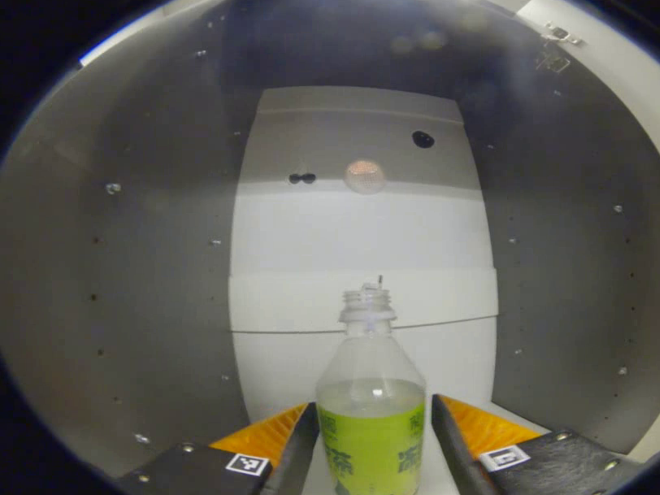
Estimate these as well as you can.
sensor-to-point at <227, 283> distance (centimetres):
30.9
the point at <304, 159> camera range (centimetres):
37.0
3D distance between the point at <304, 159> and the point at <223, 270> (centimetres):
21.3
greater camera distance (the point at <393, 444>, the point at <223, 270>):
point at <223, 270>
